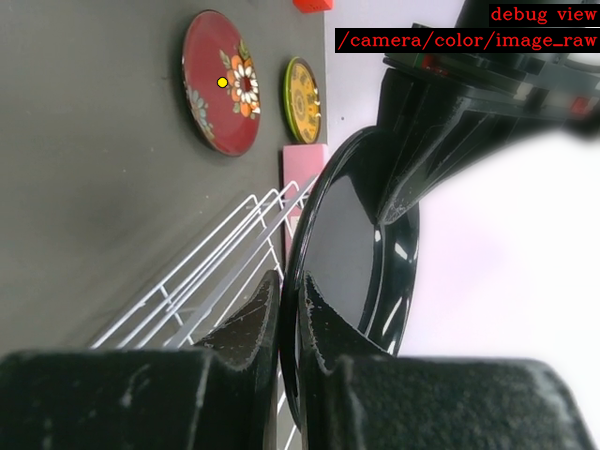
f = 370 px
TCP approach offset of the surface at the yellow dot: 13.1 inches.
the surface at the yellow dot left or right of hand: Left.
